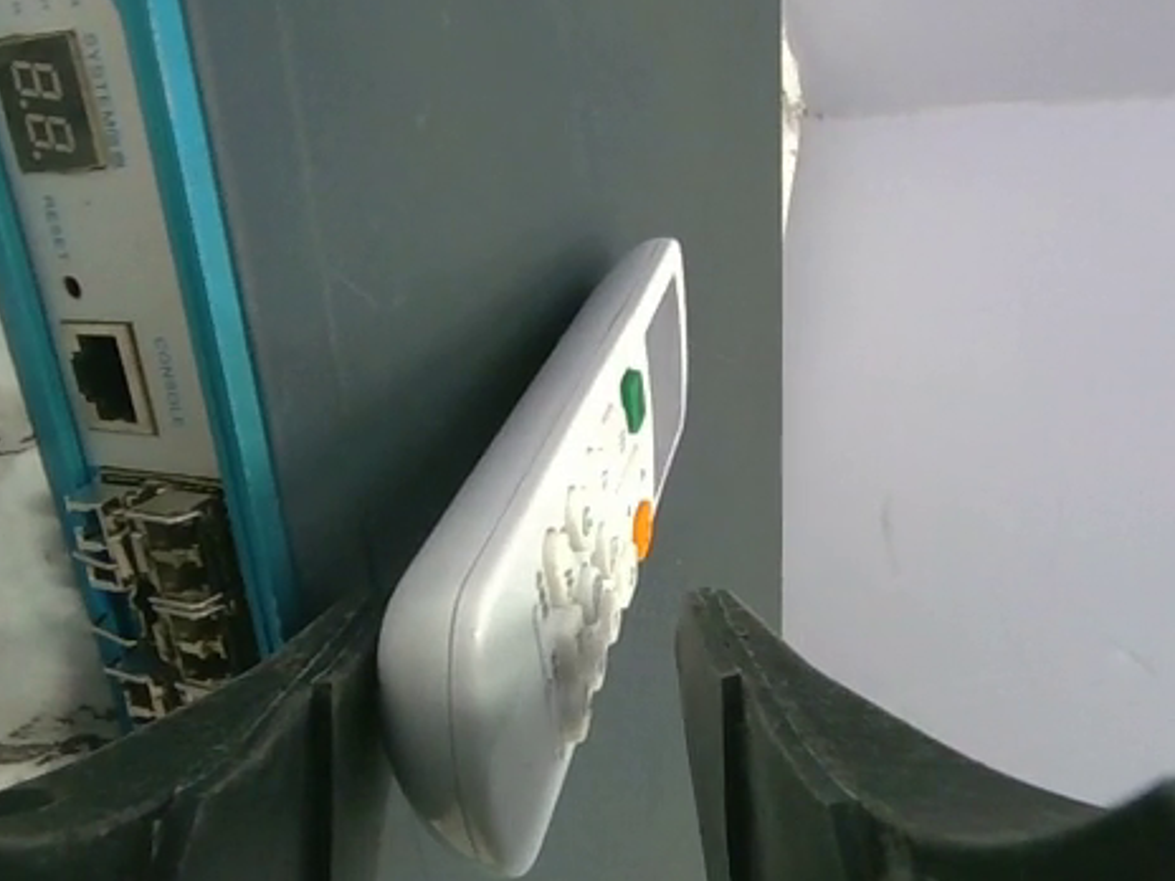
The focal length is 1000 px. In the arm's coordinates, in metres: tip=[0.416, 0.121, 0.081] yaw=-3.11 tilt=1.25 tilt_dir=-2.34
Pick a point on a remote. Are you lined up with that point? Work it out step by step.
Remote: at (548, 565)
Going straight down, the gripper lands at: (538, 612)
Error right in the picture ≈ -0.009 m
Error up in the picture ≈ 0.010 m
Picture right, in the arm's axes = (cos(yaw), sin(yaw)) = (cos(-3.11), sin(-3.11)) = (-1.000, -0.032)
Picture up, in the arm's axes = (-sin(yaw), cos(yaw)) = (0.032, -1.000)
Move = error right × picture right + error up × picture up = -0.009 × (-1.000, -0.032) + 0.010 × (0.032, -1.000) = (0.009, -0.010) m
New position = tip + move = (0.416, 0.121) + (0.009, -0.010) = (0.425, 0.111) m
Length of the move = √(0.009² + (-0.010)²) = 0.013 m
Lined up (within 0.02 m)? 0.013 < 0.02, so yes
